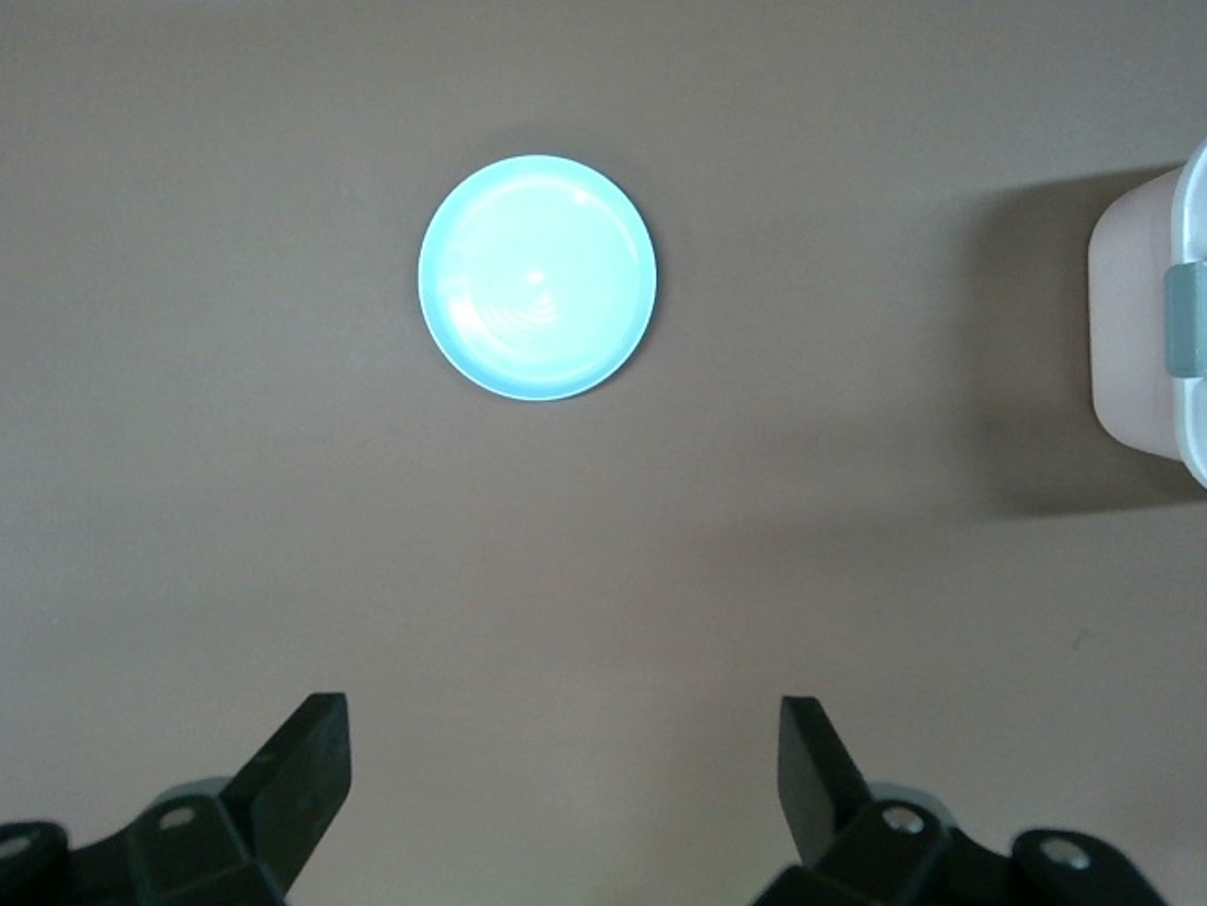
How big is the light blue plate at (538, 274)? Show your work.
Real size ≈ 18.6 cm
Edges: (537, 155), (537, 399)
Apparent size = 399 − 155 = 244 px
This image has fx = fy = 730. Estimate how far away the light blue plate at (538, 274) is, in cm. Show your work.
Depth = focal length × real size ÷ apparent size = 730 × 18.6 ÷ 244 = 55.6 cm
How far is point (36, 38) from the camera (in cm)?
57.5
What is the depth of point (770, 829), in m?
0.64
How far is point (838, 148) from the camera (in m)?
0.55
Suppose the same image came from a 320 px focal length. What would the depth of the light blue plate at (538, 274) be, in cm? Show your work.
Depth = focal length × real size ÷ apparent size = 320 × 18.6 ÷ 244 = 24.4 cm
